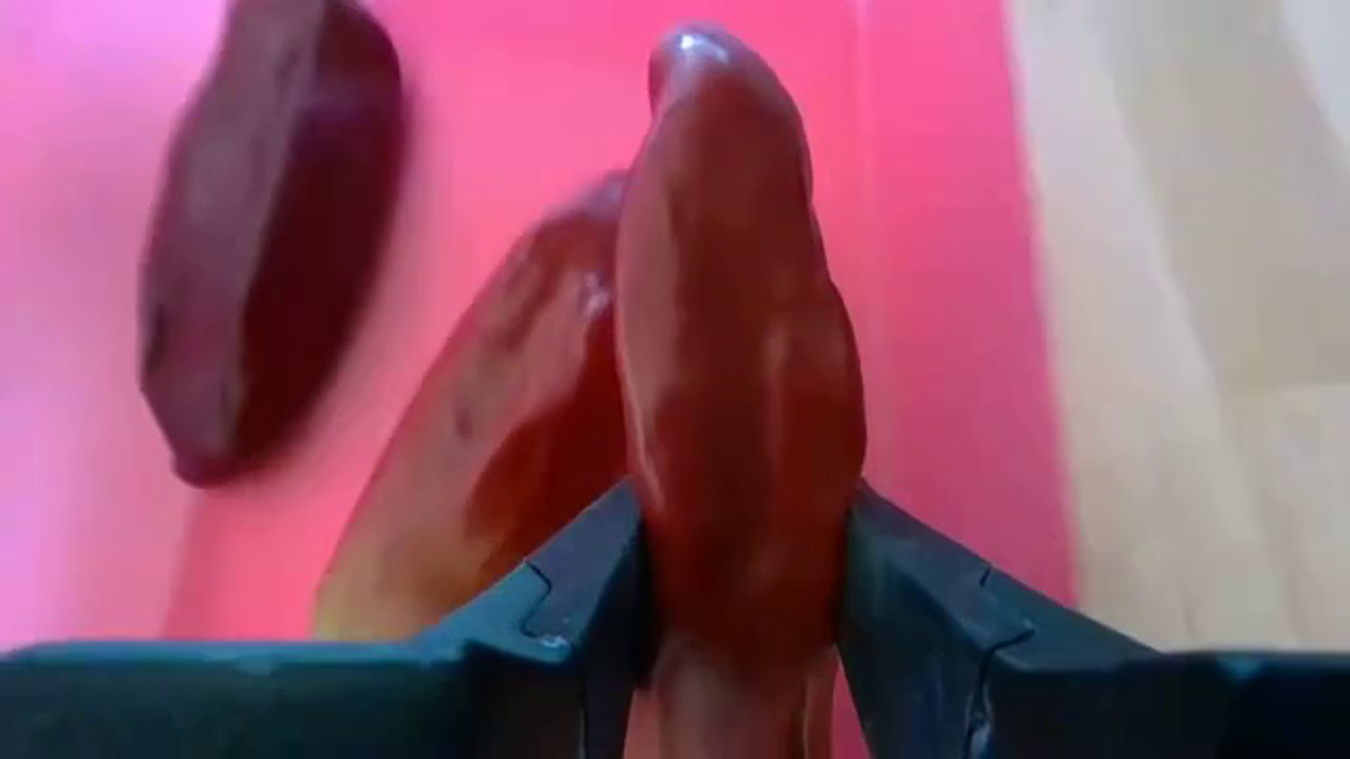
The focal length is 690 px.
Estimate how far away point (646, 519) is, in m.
0.09
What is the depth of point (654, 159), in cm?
8.6
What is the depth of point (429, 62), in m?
0.20
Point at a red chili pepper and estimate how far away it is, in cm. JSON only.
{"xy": [739, 351], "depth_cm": 8.3}
